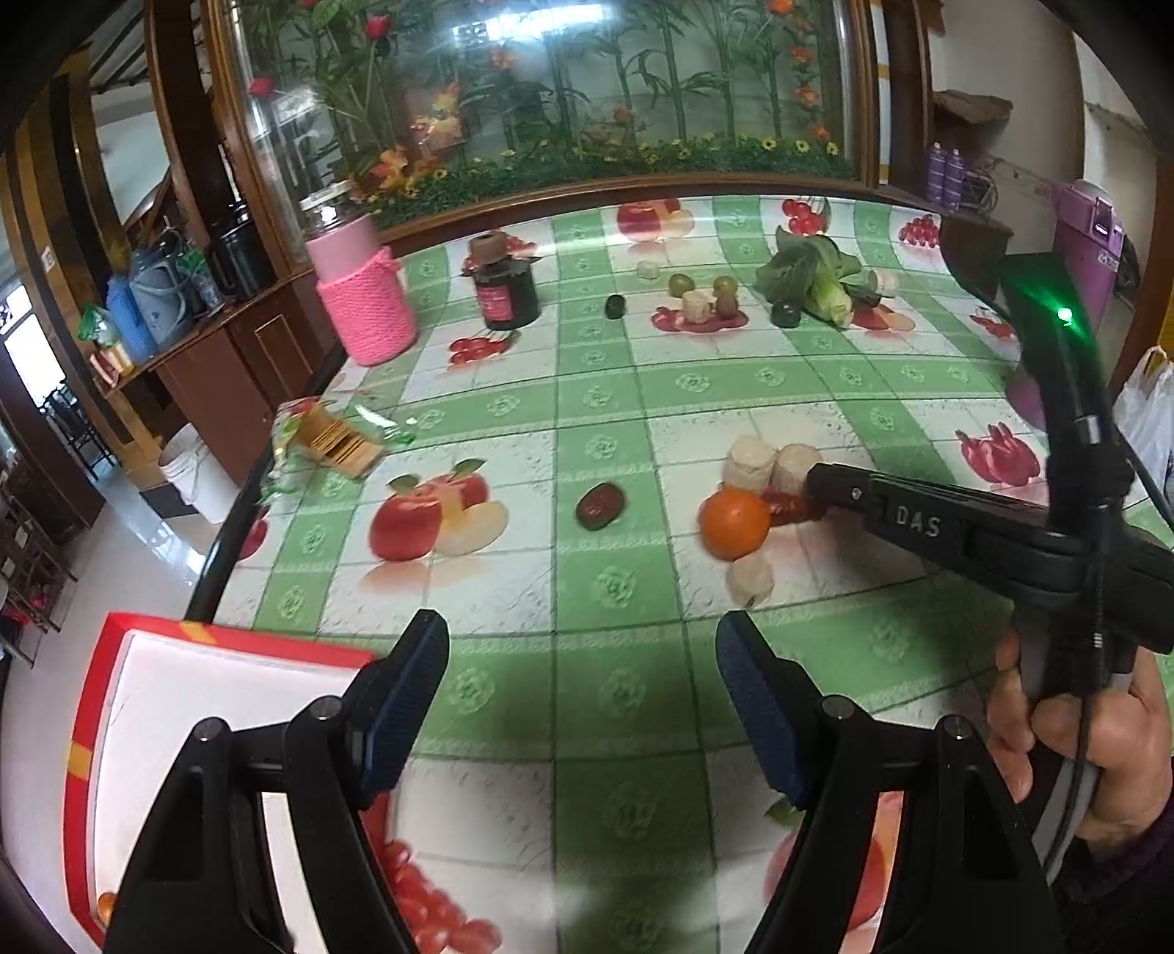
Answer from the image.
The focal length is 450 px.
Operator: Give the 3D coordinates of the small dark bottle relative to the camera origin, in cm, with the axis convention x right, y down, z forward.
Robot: [-6.8, -17.9, 37.5]
